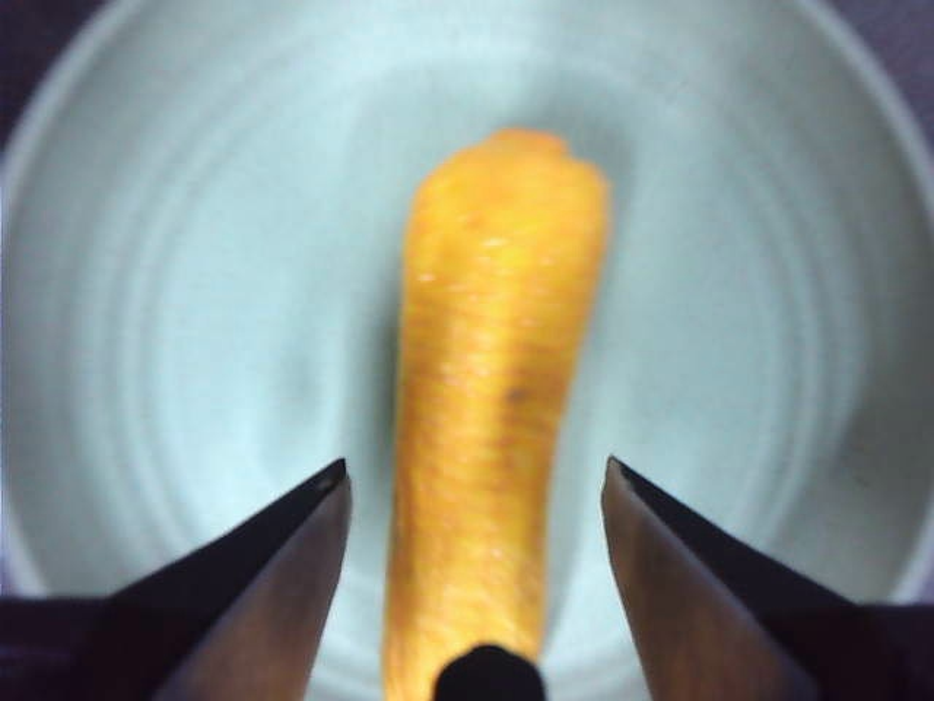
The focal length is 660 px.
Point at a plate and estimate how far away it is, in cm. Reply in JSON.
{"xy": [175, 292], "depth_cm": 15.0}
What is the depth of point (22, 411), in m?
0.138
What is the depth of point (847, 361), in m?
0.149
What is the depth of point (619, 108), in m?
0.147
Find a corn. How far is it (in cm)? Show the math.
Pixel: (488, 424)
Edge pixels: (397, 412), (561, 420)
Apparent size = sqrt((561 - 397)^2 + (420 - 412)^2) = 164 px
Real size: about 3.1 cm
Distance = focal length * real size / apparent size = 660 * 3.1 / 164 = 12.5 cm
